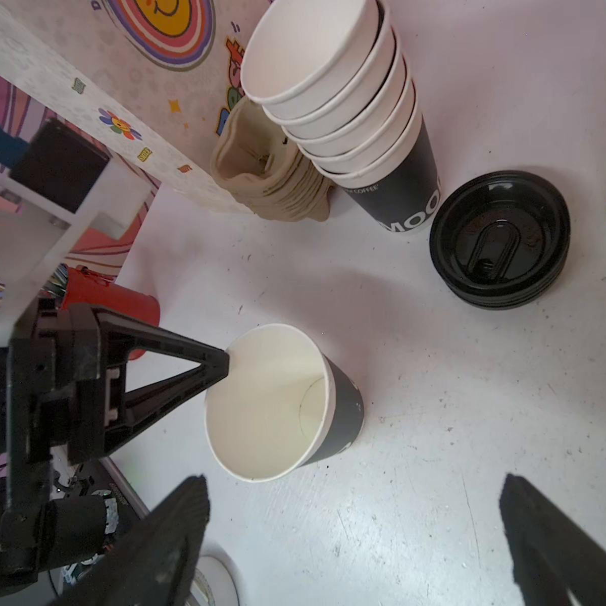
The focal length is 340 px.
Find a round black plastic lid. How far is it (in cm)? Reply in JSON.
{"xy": [502, 225], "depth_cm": 25.6}
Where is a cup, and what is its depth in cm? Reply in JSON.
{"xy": [284, 49], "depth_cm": 20.6}
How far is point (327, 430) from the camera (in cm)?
21.0
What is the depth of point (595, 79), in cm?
28.8
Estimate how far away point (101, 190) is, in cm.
15.8
